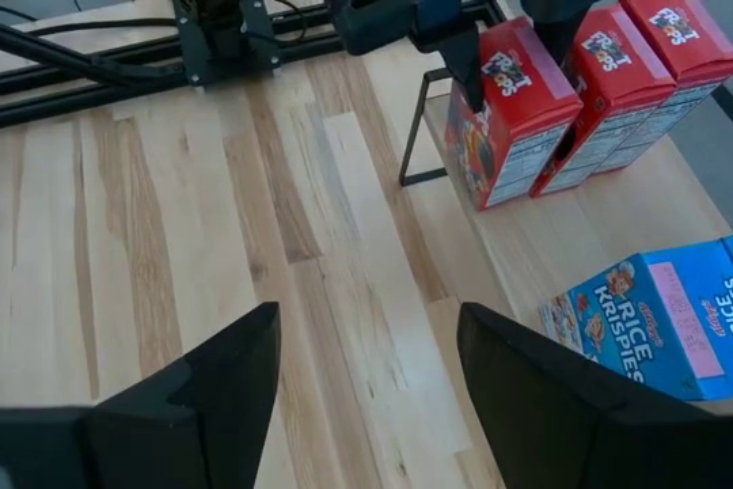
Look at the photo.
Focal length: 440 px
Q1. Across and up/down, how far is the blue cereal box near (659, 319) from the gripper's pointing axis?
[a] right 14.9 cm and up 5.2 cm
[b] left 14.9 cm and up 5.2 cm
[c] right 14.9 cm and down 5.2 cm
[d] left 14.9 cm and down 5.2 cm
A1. [c] right 14.9 cm and down 5.2 cm

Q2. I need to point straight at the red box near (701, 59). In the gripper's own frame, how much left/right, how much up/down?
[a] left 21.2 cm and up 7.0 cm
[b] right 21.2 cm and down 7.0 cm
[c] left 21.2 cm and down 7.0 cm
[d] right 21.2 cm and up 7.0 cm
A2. [d] right 21.2 cm and up 7.0 cm

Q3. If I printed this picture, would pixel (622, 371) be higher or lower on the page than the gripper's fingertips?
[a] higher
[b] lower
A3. [b] lower

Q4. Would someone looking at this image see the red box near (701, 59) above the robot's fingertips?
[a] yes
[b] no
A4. [a] yes

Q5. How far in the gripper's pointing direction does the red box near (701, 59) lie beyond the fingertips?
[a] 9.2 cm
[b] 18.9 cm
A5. [b] 18.9 cm

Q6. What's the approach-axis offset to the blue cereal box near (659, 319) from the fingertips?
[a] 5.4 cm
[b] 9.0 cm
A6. [b] 9.0 cm

